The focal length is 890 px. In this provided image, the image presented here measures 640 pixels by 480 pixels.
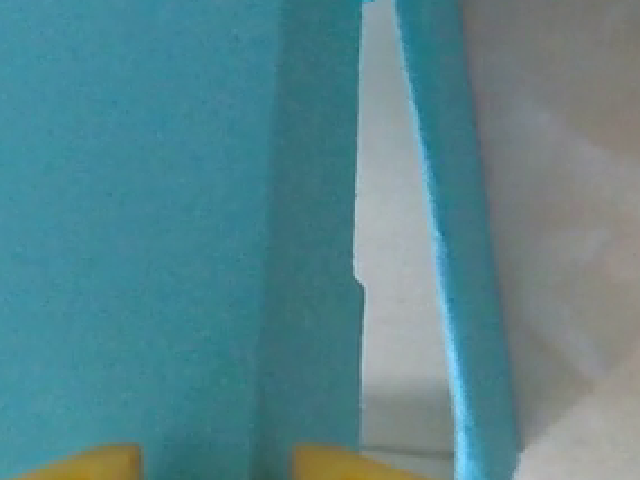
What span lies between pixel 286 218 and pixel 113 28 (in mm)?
37

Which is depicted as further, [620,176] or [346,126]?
[620,176]

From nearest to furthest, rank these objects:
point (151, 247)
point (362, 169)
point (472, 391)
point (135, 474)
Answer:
1. point (135, 474)
2. point (151, 247)
3. point (472, 391)
4. point (362, 169)

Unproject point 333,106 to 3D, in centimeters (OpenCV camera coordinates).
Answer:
(0.2, -1.8, 11.8)

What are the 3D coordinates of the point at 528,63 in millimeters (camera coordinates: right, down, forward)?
(33, -29, 145)

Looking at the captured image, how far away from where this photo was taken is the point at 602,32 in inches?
5.49

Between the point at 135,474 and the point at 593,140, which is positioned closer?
the point at 135,474

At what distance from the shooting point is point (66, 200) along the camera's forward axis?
0.372 ft

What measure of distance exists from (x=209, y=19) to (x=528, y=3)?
58 millimetres

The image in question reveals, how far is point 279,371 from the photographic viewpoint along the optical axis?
102mm

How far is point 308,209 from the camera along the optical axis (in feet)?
0.365

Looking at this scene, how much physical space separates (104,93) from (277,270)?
1.37 inches

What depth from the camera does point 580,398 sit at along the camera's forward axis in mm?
158

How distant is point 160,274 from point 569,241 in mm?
75

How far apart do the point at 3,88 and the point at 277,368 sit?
0.058 meters

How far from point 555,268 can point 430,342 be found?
0.027m

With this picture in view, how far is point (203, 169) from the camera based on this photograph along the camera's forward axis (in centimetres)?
10.6

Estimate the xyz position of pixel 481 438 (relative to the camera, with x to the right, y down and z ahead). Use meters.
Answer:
(0.024, 0.030, 0.143)

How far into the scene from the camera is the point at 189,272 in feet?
0.340

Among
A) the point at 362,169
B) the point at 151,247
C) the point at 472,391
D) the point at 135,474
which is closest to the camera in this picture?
the point at 135,474

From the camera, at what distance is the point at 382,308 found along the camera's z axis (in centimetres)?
16.8

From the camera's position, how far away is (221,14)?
0.109 metres

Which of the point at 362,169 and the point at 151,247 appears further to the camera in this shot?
the point at 362,169
